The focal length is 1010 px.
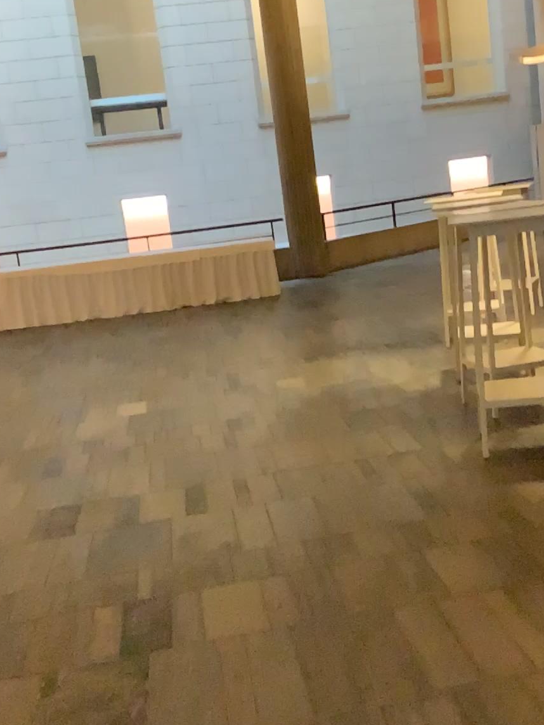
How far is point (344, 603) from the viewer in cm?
354

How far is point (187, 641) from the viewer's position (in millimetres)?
3408

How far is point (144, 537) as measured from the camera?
4499 mm

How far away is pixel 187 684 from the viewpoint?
3.11 m

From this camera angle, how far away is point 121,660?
10.9 feet
